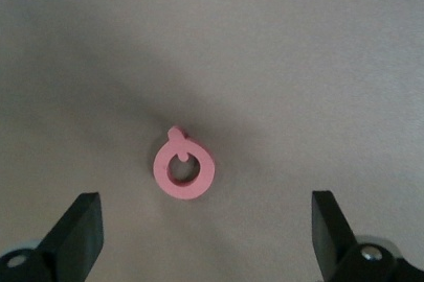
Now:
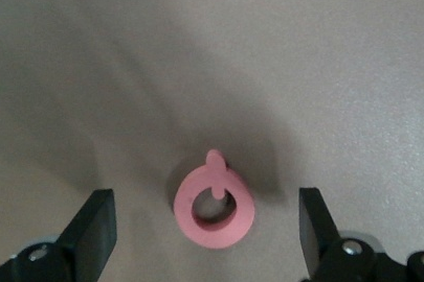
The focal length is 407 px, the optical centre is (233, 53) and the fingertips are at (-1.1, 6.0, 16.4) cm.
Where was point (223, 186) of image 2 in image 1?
[186, 151]
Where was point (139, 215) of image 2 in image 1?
[120, 180]
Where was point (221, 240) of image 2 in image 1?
[192, 192]
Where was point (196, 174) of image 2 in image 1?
[165, 147]
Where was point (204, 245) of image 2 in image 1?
[180, 198]
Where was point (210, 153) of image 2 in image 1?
[171, 128]
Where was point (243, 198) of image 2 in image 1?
[204, 158]
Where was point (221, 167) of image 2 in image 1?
[181, 137]
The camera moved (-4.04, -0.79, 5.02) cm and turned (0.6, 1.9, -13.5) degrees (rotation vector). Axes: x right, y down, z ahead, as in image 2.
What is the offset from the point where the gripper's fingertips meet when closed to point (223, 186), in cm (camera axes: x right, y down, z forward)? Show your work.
Same point in image 1: (186, 151)
Lens distortion: small
With the camera's turn undone = (186, 151) rotated by (-0.6, -1.9, 13.5) degrees = (150, 141)
Parallax in x = 150 − 223 = -73 px
Pixels from centre = 150 − 233 = -83 px
Depth = (focal length × move right − pixels from centre × move ahead) / parallax = (407 × (-4.04) − (-83) × 5.02) / (-73) = (-1644.28 − (-416.66)) / (-73) = -1227.62 / (-73) = 16.8 cm
Right of the camera = (x − centre x) × depth / focal length = (223 − 233) × 16.8 / 407 = -0.4 cm
Down from the camera = (y − centre y) × depth / focal length = (186 − 53) × 16.8 / 407 = 5.5 cm
Offset = (right, down, depth) − fingertips = (-0.4, 5.5, 16.8) − (-1.1, 6.0, 16.4) = (0.7, -0.5, 0.4) cm
Would the fingertips close on that exact spot? yes
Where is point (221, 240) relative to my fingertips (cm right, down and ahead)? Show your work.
Same point in image 1: (192, 192)
Lens distortion: small
With the camera's turn undone = (192, 192) rotated by (-0.6, -1.9, 13.5) degrees = (146, 182)
Parallax in x = 146 − 221 = -75 px
Pixels from centre = 146 − 233 = -87 px
Depth = (focal length × move right − pixels from centre × move ahead) / parallax = (407 × (-4.04) − (-87) × 5.02) / (-75) = (-1644.28 − (-436.74)) / (-75) = -1207.54 / (-75) = 16.1 cm
Right of the camera = (x − centre x) × depth / focal length = (221 − 233) × 16.1 / 407 = -0.5 cm
Down from the camera = (y − centre y) × depth / focal length = (240 − 53) × 16.1 / 407 = 7.4 cm
Offset = (right, down, depth) − fingertips = (-0.5, 7.4, 16.1) − (-1.1, 6.0, 16.4) = (0.6, 1.4, -0.3) cm
Would the fingertips close on that exact spot? maybe
